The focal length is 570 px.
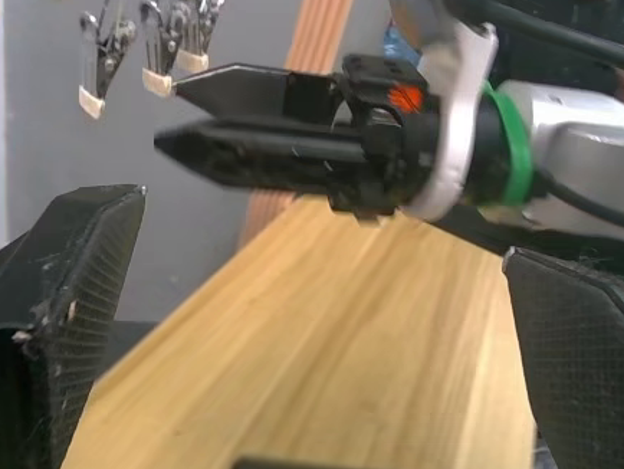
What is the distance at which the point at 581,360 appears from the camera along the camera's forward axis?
0.084m

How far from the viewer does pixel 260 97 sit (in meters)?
0.242

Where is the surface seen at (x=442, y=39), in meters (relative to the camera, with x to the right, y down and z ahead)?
(0.048, -0.072, 0.209)

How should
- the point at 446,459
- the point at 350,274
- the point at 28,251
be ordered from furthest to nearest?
the point at 350,274, the point at 446,459, the point at 28,251

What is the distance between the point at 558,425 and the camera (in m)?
0.089

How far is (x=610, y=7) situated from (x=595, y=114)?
0.954m

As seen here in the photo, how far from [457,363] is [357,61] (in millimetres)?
288

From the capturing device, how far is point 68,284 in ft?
0.219

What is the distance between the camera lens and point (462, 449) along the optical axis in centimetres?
38.6

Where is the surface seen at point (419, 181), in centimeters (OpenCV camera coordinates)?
(4.1, -2.1, 22.3)

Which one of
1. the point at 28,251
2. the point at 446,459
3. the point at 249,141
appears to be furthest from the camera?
the point at 446,459

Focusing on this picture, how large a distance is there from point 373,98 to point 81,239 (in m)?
0.164

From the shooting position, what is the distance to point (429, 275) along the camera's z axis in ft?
1.782

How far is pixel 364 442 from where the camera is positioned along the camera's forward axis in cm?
38.3

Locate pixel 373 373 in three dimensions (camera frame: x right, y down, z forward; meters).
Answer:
(0.045, 0.103, 0.435)

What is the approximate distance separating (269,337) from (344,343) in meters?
0.059

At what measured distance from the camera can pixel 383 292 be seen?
1.695ft

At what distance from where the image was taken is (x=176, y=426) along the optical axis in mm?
374

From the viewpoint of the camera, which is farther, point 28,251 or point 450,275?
point 450,275

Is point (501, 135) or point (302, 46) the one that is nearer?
point (501, 135)

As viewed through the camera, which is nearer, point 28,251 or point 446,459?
point 28,251

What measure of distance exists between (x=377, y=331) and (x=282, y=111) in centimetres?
27.0

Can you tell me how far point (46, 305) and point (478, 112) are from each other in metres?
0.198
